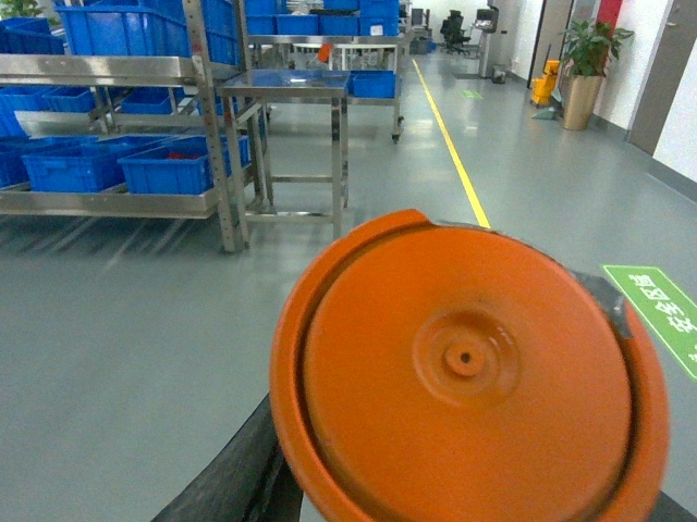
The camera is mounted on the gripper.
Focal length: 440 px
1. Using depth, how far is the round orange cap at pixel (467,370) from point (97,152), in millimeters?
2647 mm
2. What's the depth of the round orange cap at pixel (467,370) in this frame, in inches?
2.9 in
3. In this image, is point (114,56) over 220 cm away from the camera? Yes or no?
no
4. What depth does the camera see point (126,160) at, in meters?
1.859 m
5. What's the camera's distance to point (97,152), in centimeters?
225.5 cm
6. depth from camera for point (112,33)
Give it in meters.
1.581 m
